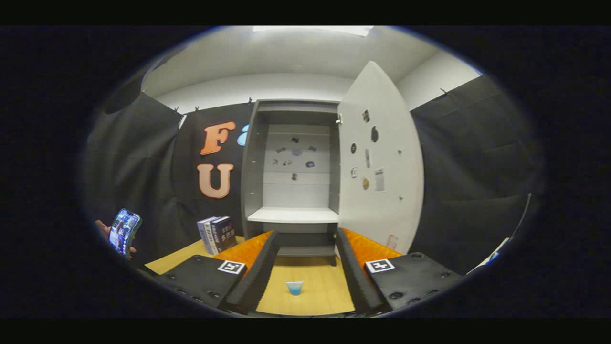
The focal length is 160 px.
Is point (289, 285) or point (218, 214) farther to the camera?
point (218, 214)

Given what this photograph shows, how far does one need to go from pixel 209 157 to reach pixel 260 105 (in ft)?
2.108

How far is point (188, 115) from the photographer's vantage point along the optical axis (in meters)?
0.961

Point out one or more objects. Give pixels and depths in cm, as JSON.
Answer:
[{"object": "wood table", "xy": [324, 292], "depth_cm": 45.5}]

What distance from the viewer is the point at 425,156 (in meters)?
0.978

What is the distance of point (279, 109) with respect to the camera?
24.27 inches

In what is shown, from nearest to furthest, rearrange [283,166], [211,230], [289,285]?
[289,285] < [211,230] < [283,166]

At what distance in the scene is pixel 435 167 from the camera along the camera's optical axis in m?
0.889

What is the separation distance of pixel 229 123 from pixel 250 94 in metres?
0.799

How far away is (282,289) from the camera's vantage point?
1.505 feet

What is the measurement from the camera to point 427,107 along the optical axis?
2.895 feet

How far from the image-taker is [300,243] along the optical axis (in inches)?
28.46

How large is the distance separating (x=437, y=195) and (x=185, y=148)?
195.7cm

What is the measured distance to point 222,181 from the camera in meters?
0.957

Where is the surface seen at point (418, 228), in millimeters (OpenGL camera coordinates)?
(874, -461, -966)

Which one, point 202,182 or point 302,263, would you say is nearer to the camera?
point 302,263

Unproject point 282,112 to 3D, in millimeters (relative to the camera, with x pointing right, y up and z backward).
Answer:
(-121, 340, -642)

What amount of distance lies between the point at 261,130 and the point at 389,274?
2.509 feet
